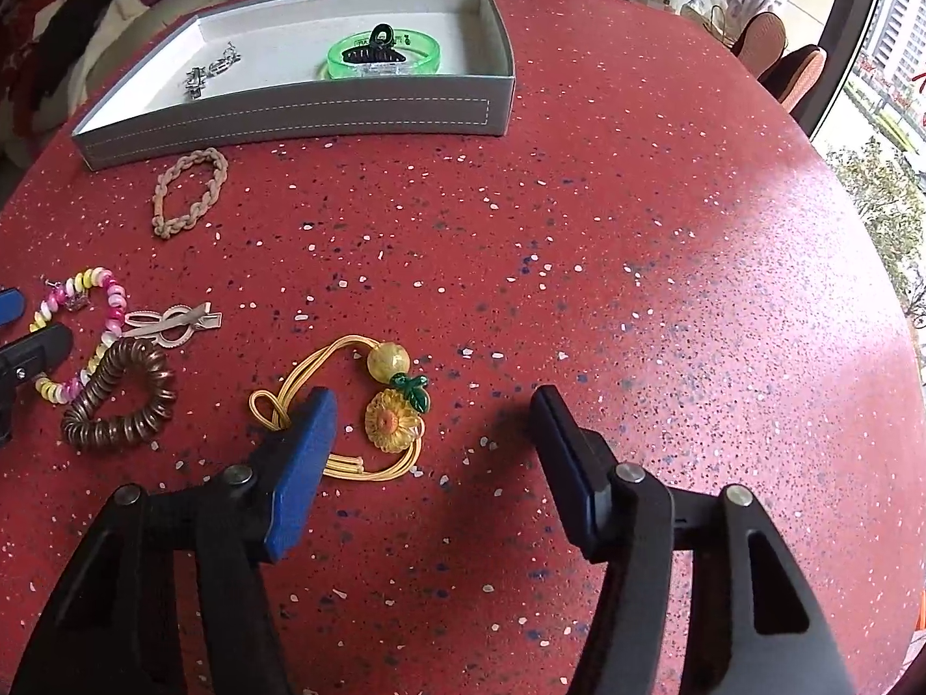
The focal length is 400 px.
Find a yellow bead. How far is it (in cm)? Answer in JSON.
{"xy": [389, 360], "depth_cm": 12.3}
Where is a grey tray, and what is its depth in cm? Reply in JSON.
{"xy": [274, 95], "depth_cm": 17.1}
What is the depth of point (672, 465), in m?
0.110
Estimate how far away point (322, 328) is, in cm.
14.0
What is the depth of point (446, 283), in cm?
15.0
